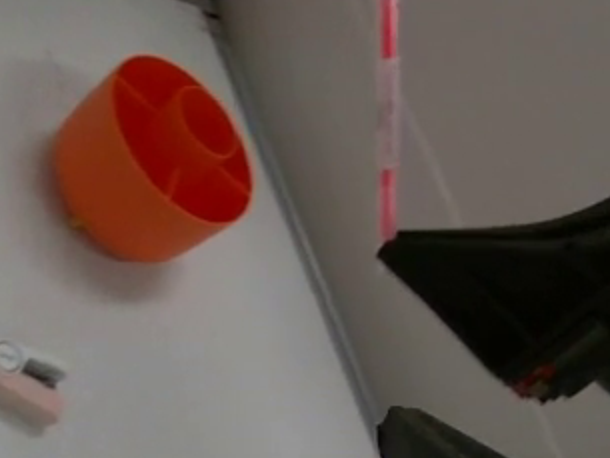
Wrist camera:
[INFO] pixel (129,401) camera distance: 563 millimeters
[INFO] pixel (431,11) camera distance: 858 millimeters
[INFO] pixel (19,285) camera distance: 531 millimeters
